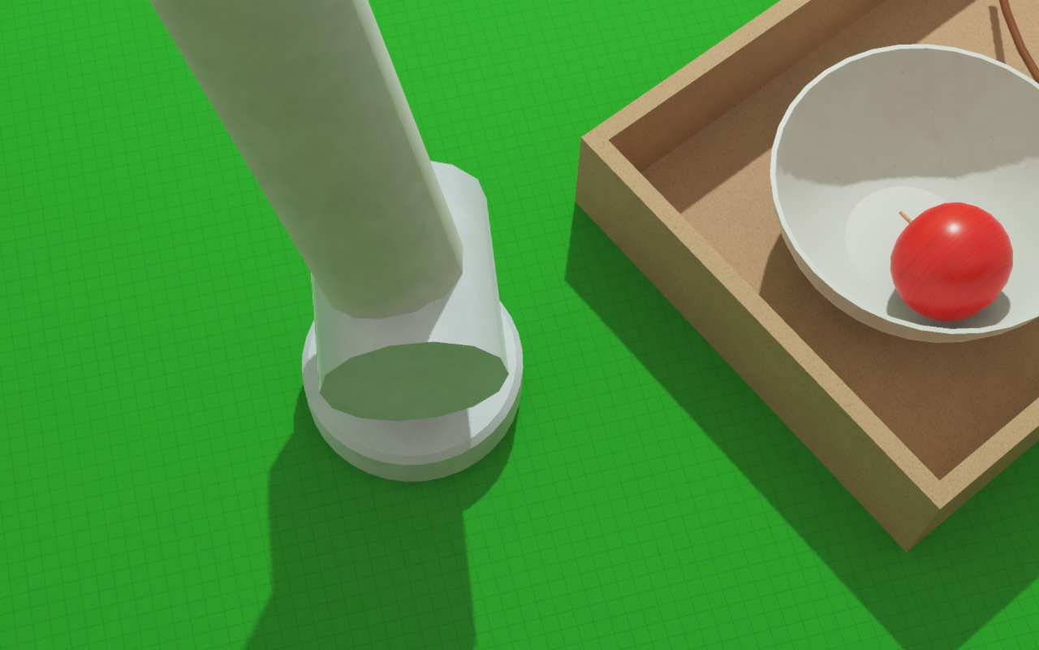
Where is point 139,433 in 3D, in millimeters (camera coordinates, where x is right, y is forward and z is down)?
(-226, 938, 64)

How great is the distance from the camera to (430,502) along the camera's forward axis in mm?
923

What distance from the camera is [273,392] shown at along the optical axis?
3.122 feet

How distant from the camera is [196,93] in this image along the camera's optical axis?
1.044 m

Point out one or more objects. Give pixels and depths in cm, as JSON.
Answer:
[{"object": "bowl", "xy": [911, 163], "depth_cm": 101.7}]

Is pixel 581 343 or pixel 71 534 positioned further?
pixel 581 343

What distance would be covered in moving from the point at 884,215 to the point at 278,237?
1.262ft

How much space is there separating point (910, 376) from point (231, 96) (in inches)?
20.00

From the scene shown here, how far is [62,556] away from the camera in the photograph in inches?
35.60

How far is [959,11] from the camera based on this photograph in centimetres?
108.1

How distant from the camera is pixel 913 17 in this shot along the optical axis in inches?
42.46

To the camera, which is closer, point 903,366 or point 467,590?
point 467,590

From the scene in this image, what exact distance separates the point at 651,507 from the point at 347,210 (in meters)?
0.319

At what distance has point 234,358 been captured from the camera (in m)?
0.961

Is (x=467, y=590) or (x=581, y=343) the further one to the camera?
(x=581, y=343)

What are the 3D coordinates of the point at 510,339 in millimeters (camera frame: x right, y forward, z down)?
(-5, 931, 8)

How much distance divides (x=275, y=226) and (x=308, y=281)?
45 millimetres

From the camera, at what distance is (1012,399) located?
0.955m
